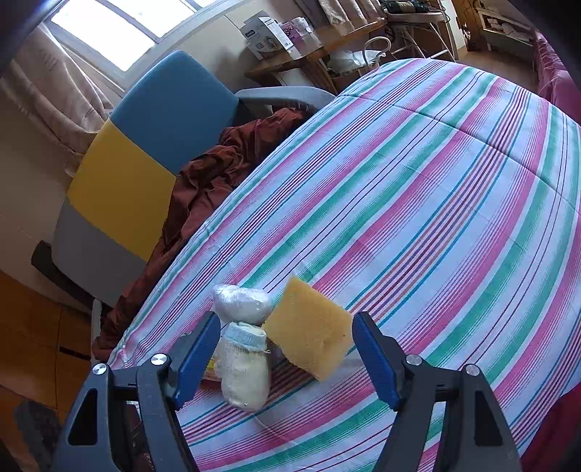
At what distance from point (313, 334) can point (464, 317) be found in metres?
0.12

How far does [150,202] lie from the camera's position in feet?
2.42

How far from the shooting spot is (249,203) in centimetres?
31.7

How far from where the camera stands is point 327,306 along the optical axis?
15.8 cm

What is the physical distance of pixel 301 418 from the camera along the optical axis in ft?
0.52

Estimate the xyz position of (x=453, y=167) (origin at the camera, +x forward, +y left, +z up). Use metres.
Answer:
(0.170, -0.173, 0.088)

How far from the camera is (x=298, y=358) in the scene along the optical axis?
149mm

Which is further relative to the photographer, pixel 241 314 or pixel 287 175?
pixel 287 175

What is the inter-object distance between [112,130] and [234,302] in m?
0.86

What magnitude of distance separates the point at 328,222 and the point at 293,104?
0.39 meters

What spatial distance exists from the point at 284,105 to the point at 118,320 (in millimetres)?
670

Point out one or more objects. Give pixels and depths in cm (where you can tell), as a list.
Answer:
- cluttered desk (320,44)
- sponge (309,330): 15.5 cm
- sock roll (245,367): 15.5 cm

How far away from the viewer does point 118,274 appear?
819 millimetres

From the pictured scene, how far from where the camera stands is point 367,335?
0.10 meters

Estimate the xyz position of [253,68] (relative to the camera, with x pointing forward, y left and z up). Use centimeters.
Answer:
(78.4, 15.4, 88.1)

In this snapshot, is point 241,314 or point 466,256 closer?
point 466,256

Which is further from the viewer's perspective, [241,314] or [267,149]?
[267,149]

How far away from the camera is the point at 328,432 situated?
13.9 cm
